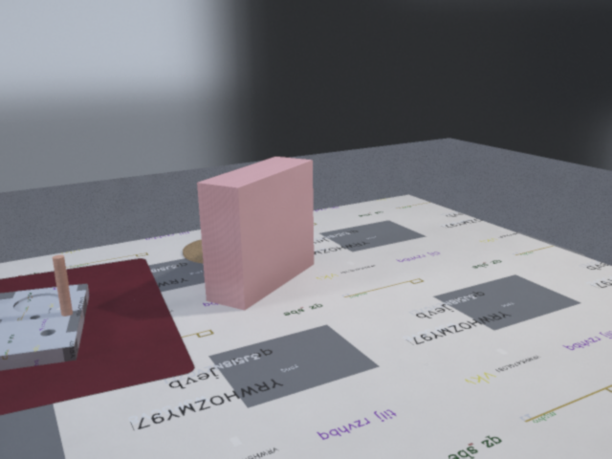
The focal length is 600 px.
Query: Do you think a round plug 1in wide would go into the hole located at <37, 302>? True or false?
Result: true
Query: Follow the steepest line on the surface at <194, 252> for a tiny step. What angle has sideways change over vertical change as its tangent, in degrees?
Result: 90 deg
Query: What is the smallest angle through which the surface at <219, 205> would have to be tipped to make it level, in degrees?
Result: 90 deg
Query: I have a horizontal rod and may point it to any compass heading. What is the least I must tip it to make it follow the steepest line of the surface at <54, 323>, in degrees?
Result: 0 deg
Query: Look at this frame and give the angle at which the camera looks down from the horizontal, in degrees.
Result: 18 deg
